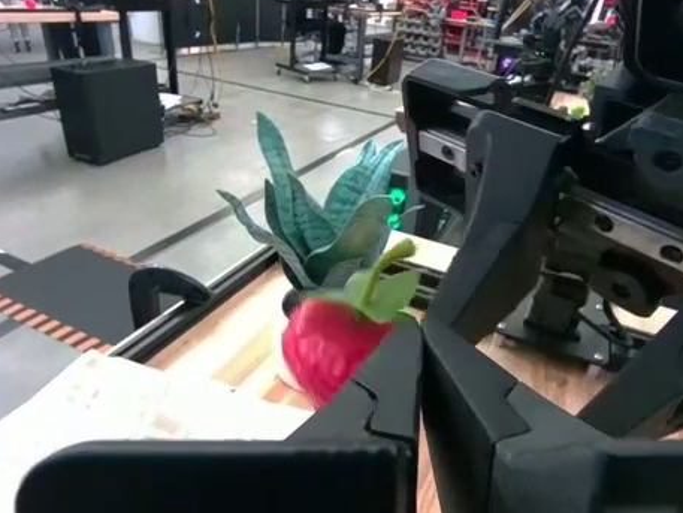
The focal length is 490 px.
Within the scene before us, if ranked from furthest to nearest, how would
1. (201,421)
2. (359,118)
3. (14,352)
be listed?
(359,118) > (14,352) > (201,421)

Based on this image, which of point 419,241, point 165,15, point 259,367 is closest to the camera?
point 259,367

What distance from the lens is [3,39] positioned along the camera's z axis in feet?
13.19

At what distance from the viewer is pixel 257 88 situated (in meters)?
5.32

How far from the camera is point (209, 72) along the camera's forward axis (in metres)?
5.46

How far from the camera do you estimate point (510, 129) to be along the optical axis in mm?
132

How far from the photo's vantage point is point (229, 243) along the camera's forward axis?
2519 mm

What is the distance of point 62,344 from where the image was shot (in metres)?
1.76

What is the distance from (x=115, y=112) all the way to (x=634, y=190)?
3627mm

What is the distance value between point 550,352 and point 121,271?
2042 mm

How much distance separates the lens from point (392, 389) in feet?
0.23

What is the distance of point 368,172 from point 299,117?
4.54 m

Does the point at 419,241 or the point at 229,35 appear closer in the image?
the point at 419,241

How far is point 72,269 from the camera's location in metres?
2.19

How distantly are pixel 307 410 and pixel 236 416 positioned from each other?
0.195 feet

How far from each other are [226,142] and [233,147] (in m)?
0.13

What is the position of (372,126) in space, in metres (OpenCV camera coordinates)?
(0.312, -1.262, 4.707)

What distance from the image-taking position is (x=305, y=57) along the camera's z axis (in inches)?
232.38

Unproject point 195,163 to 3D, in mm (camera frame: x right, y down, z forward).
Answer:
(-1017, -648, 3490)

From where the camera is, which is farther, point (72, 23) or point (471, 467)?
point (72, 23)

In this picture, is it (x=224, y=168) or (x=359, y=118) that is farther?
(x=359, y=118)

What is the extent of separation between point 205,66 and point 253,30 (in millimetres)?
689

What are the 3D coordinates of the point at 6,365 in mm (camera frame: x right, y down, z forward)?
(-1083, 355, 1654)
